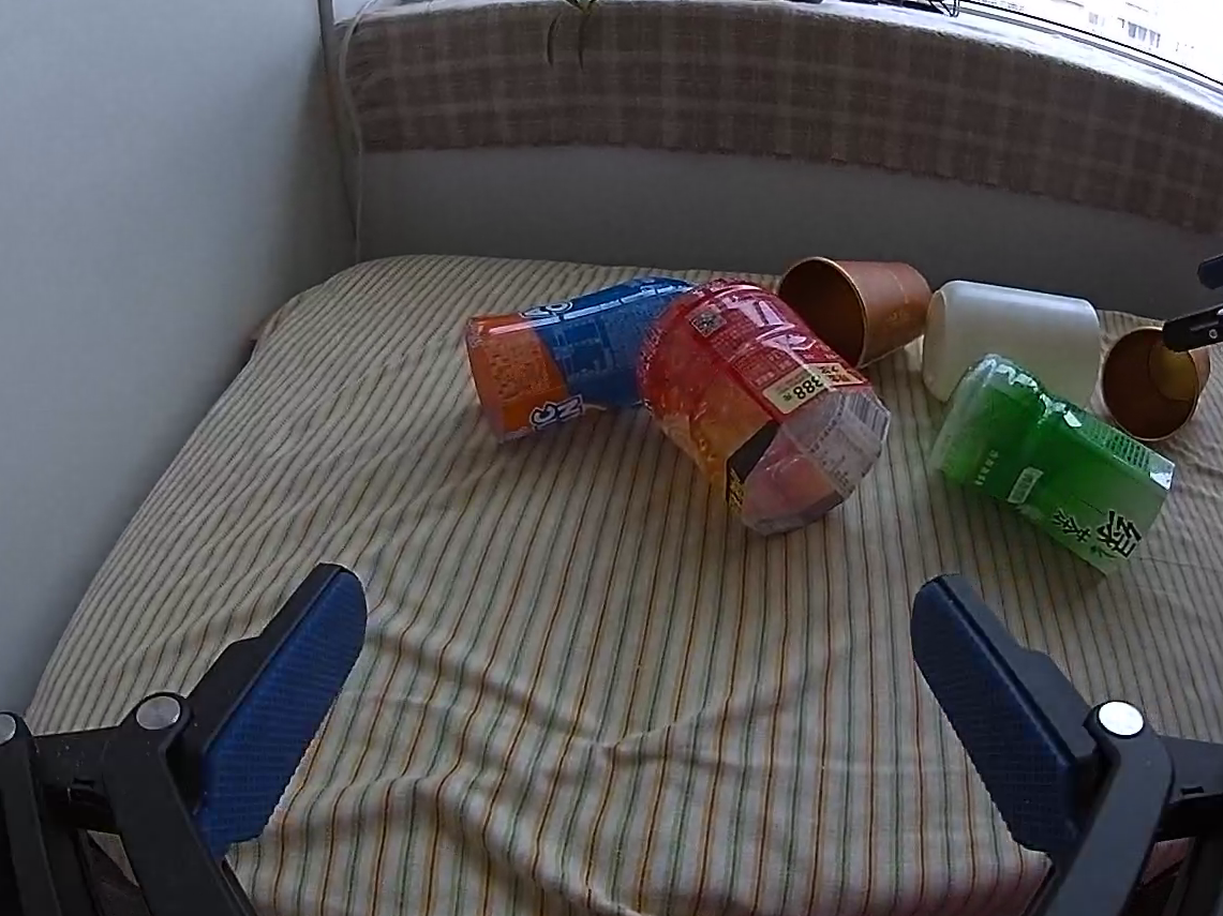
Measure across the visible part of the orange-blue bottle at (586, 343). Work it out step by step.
Actual size ≈ 5.7 cm
Opposite edges: (575, 297), (602, 409)
Size in pixels = sqrt((602 - 575)^2 + (409 - 297)^2) = 115 px
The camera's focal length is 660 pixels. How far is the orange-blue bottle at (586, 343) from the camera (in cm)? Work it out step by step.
Depth = focal length * actual size / size in pixels = 660 * 5.7 / 115 = 32.7 cm
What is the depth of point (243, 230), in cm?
45.2
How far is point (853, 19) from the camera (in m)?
0.451
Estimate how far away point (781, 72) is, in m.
0.486
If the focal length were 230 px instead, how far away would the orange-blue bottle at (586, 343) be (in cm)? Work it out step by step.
Depth = focal length * actual size / size in pixels = 230 * 5.7 / 115 = 11.4 cm
